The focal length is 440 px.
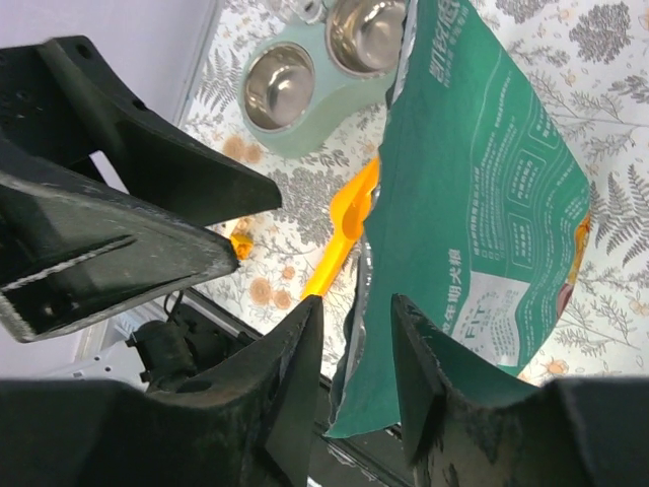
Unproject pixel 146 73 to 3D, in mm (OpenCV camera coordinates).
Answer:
(-297, -285, 761)

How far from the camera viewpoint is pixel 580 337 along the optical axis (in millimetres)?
432

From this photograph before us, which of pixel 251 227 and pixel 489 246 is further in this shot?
pixel 251 227

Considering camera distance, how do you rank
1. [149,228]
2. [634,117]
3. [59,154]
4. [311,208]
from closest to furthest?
1. [149,228]
2. [59,154]
3. [634,117]
4. [311,208]

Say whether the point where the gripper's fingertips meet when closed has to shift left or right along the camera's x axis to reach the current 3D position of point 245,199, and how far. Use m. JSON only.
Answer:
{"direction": "left", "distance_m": 0.048}

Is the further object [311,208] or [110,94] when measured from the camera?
[311,208]

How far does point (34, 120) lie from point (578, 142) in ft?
1.525

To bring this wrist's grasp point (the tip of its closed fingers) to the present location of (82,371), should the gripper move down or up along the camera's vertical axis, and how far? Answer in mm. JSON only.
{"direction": "down", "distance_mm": 128}

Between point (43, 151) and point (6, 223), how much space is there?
42mm

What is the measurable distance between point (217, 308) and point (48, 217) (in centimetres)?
54.5

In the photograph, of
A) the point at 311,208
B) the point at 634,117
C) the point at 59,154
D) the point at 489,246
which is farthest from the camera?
the point at 311,208

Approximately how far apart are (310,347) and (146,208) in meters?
0.082

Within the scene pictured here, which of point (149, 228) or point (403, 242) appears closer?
point (149, 228)

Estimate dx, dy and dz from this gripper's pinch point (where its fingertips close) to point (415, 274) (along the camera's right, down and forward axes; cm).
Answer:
(2.9, -0.6, 4.4)

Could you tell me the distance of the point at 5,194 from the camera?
6.25 inches

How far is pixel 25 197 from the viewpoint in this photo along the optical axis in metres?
0.158

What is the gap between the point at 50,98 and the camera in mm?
202

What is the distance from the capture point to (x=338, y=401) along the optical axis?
16.3 cm

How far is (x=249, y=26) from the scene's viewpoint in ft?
2.242

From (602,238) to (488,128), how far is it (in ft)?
0.924

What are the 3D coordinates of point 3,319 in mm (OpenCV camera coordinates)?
(-114, 27, 163)

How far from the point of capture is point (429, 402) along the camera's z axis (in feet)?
0.231

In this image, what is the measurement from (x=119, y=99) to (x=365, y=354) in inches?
6.26

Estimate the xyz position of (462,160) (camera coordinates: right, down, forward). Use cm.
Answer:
(7.2, -4.3, 22.4)

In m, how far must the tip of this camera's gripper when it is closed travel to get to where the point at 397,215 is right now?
0.050

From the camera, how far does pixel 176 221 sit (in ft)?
0.513

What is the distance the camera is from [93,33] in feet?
2.208
